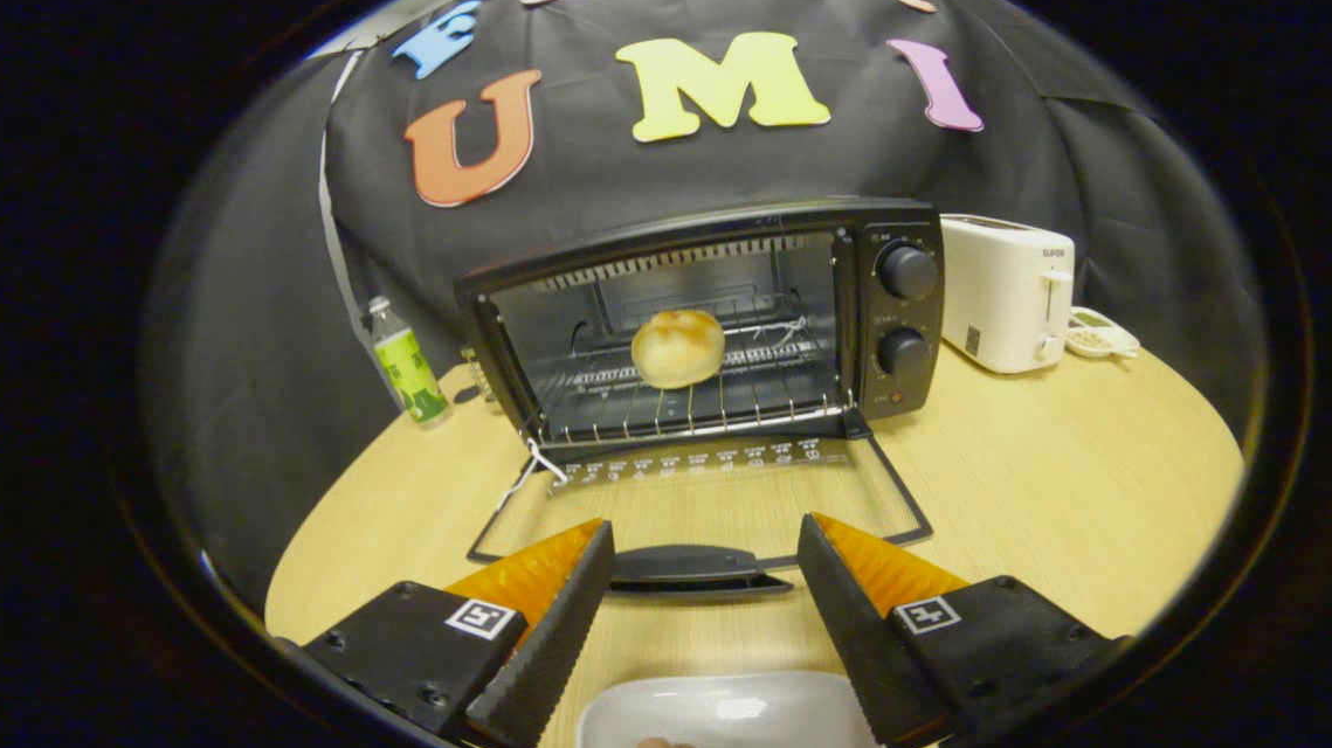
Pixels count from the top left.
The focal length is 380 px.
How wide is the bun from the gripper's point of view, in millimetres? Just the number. 63
